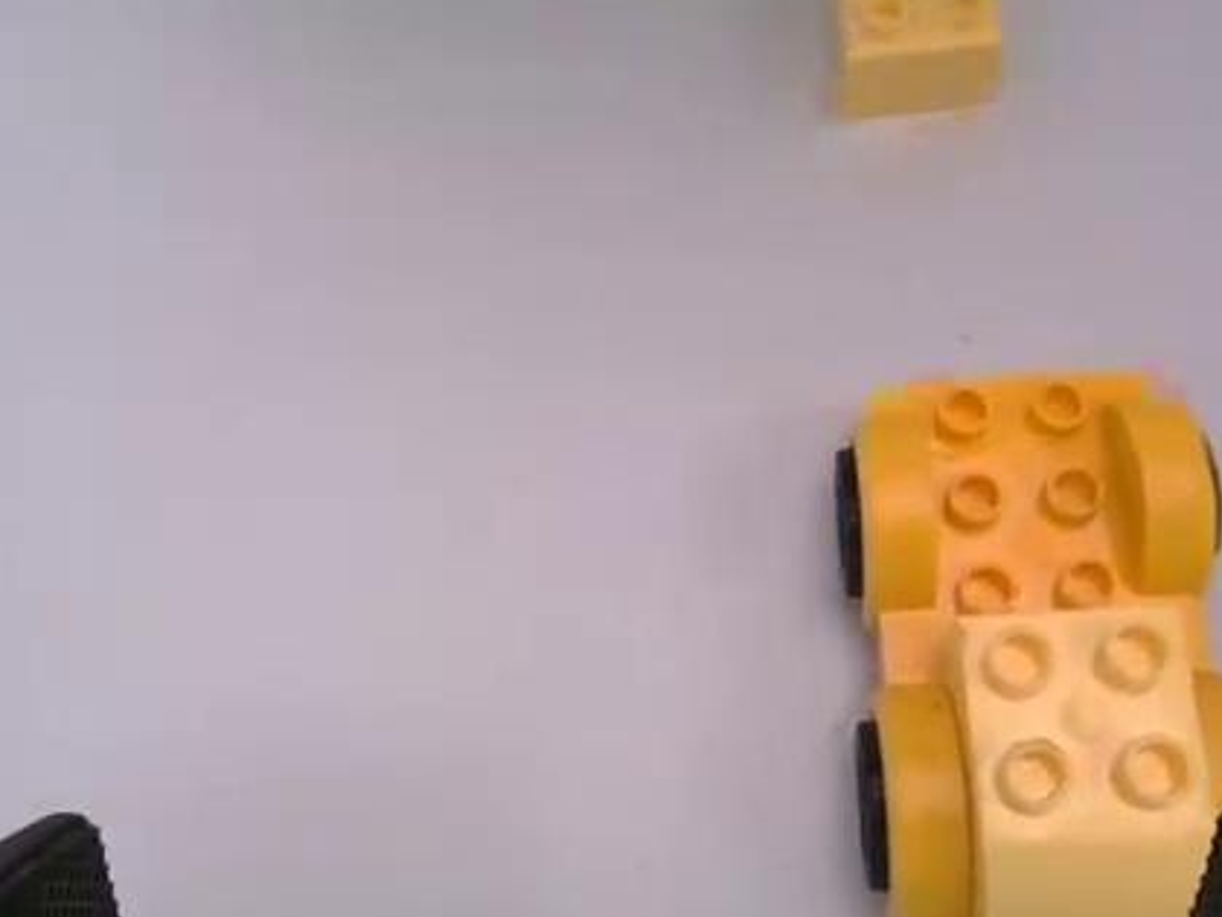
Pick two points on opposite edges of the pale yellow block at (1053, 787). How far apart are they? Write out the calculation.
True span ~ 3.3 cm
Edges: (969, 799), (1206, 768)
Apparent span = sqrt((1206 - 969)**2 + (799 - 768)**2) = 239 px
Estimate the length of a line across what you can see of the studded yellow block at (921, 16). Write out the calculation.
True span ~ 3.3 cm
Edges: (836, 26), (995, 9)
Apparent span = sqrt((995 - 836)**2 + (26 - 9)**2) = 160 px
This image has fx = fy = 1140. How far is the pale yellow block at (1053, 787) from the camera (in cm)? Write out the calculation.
Depth = focal length * true span / apparent span = 1140 * 3.3 / 239 = 15.7 cm
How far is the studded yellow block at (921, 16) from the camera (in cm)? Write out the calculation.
Depth = focal length * true span / apparent span = 1140 * 3.3 / 160 = 23.5 cm
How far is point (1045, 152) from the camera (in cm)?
24.2
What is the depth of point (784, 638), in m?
0.21
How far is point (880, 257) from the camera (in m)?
0.24
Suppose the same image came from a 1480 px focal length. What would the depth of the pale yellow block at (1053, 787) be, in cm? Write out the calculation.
Depth = focal length * true span / apparent span = 1480 * 3.3 / 239 = 20.4 cm
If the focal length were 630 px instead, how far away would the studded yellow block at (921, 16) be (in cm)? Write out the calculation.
Depth = focal length * true span / apparent span = 630 * 3.3 / 160 = 13.0 cm
